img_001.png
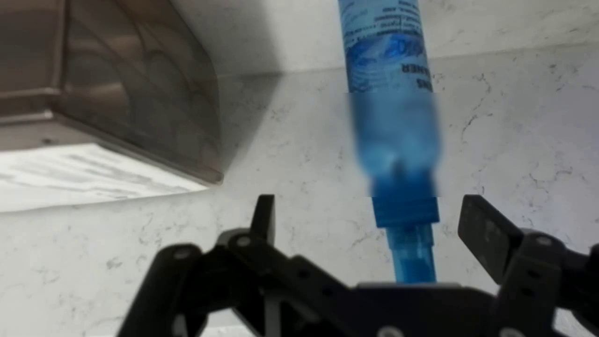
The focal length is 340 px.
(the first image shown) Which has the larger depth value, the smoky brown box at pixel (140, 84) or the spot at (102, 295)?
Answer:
The spot at (102, 295)
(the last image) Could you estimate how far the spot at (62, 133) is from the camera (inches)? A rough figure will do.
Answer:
Approx. 4 inches
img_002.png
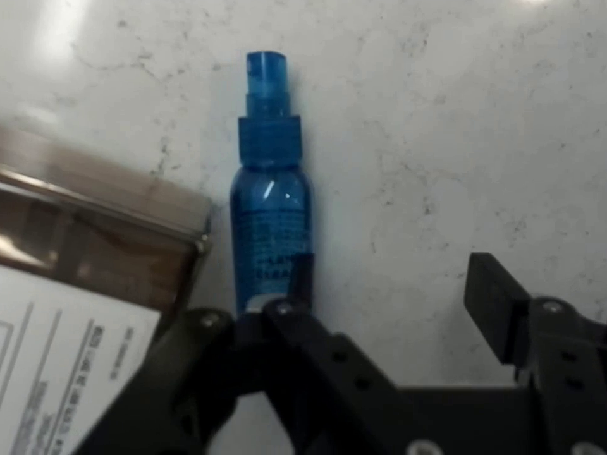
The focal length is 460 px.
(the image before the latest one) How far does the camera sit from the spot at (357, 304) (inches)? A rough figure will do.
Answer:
Approx. 3 inches
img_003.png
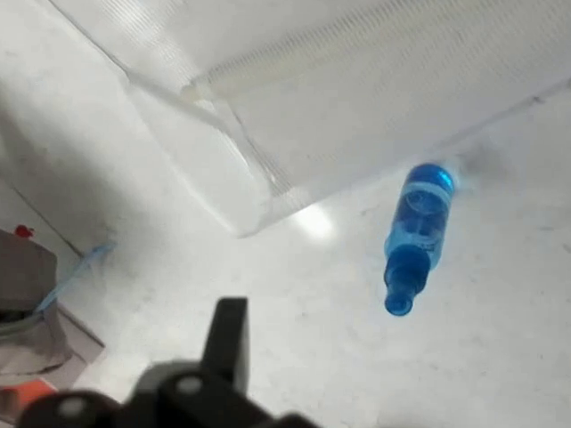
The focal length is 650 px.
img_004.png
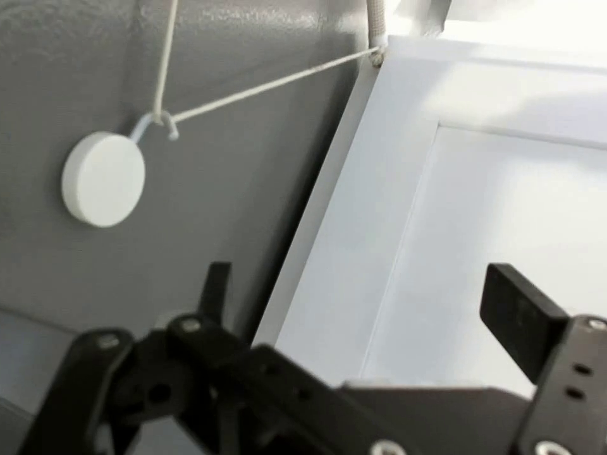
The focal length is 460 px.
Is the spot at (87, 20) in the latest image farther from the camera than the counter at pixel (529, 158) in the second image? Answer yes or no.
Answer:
No
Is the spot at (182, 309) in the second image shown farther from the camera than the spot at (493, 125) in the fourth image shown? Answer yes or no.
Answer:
No
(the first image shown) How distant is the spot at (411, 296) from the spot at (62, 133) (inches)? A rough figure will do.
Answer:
Approx. 4 inches
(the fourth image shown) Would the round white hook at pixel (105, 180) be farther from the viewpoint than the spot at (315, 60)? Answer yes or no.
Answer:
No
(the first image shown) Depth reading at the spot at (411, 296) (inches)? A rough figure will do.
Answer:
Approx. 4 inches
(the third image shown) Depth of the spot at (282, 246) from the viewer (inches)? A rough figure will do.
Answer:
Approx. 19 inches
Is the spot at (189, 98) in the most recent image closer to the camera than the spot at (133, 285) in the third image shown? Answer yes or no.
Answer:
Yes
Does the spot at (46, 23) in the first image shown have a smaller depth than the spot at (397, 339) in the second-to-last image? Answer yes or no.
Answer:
Yes
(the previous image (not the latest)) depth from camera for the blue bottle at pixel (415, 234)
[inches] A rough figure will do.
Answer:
Approx. 14 inches
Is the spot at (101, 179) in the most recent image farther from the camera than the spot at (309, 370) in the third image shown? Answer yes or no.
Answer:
No
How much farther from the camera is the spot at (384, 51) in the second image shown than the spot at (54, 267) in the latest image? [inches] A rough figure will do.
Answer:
1 inch
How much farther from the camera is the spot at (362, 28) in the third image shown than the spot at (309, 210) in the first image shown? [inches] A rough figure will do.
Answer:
7 inches
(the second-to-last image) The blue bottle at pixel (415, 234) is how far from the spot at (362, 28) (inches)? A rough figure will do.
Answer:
Approx. 5 inches
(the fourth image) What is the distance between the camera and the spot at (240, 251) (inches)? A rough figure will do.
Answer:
Approx. 12 inches
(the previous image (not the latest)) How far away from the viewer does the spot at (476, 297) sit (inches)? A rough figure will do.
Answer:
Approx. 18 inches
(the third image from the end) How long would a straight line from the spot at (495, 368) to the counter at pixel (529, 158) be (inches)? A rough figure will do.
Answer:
Approx. 4 inches
